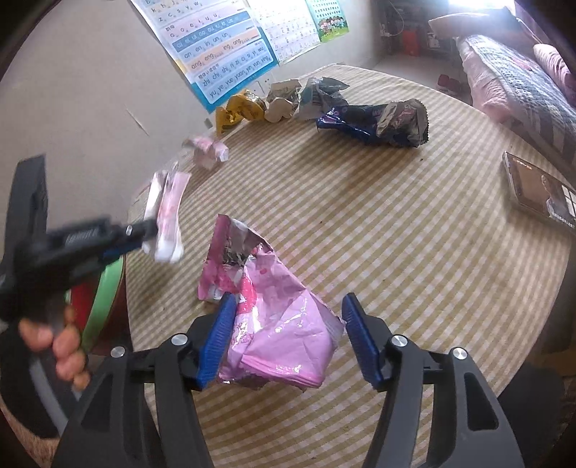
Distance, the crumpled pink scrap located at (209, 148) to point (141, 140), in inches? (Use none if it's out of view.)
Roughly 15.5 inches.
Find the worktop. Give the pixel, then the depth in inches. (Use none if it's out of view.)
(414, 234), 5.8 inches
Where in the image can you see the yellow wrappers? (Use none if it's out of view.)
(241, 108)
